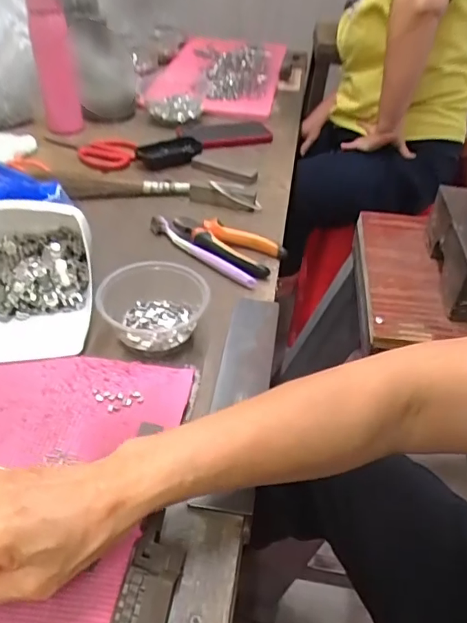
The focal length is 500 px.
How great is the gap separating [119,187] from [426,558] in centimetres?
60.8

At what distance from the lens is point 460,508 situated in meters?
0.525

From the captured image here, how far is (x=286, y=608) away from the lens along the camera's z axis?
0.941 meters

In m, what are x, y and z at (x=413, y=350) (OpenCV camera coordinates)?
(0.129, 0.028, 0.358)

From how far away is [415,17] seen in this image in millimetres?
1040

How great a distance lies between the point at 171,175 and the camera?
0.790 meters

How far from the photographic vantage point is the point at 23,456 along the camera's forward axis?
15.34 inches

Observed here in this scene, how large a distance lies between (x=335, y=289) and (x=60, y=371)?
543mm

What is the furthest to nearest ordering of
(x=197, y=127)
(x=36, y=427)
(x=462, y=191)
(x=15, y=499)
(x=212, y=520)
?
(x=197, y=127)
(x=462, y=191)
(x=36, y=427)
(x=212, y=520)
(x=15, y=499)

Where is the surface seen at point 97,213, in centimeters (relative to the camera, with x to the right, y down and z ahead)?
(-18.3, -13.2, 67.1)

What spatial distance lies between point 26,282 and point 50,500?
294 mm

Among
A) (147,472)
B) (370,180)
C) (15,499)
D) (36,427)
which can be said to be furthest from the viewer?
(370,180)

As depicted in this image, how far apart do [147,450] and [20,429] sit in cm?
14.4

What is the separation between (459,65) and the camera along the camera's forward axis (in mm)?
1125

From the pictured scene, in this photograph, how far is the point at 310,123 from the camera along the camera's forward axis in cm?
134.0

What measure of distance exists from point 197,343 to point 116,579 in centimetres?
23.4

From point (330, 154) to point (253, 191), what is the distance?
546mm

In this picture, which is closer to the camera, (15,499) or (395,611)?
(15,499)

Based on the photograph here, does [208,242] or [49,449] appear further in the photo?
[208,242]

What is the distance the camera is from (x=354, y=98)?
4.004 ft

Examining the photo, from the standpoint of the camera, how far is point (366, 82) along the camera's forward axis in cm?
118.2

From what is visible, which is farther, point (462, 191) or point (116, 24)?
point (116, 24)

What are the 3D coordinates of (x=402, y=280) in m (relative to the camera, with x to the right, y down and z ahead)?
(0.227, -0.042, 0.668)
